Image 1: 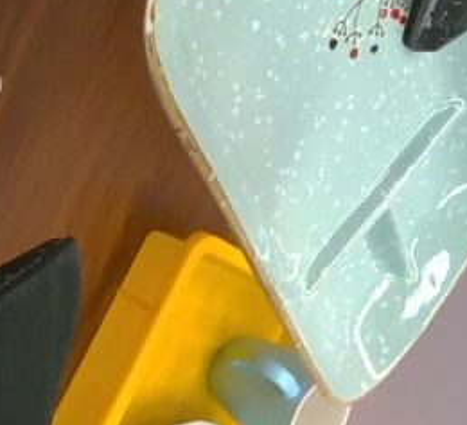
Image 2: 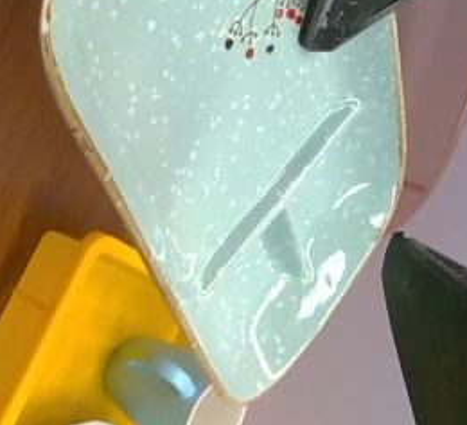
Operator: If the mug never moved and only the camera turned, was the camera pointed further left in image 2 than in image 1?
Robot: No
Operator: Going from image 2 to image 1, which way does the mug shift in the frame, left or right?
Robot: Right
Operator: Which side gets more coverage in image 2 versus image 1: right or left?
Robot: Right
